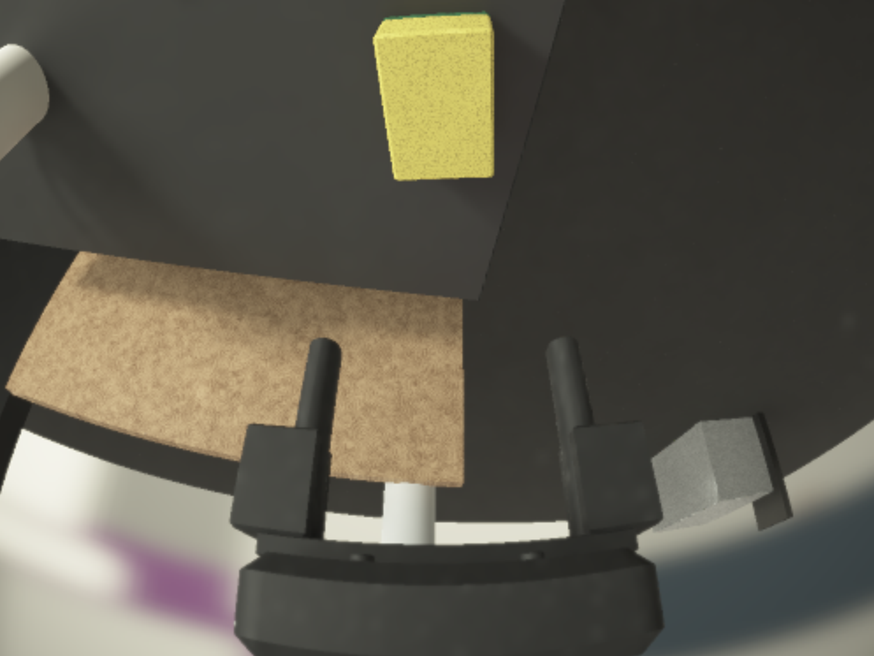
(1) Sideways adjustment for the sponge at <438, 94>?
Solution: 3 millimetres left
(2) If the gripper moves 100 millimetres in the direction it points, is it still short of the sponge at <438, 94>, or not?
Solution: yep
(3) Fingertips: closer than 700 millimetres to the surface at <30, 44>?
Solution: yep
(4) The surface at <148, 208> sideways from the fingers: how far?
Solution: 281 millimetres left
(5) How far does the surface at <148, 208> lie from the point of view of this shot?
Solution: 353 millimetres
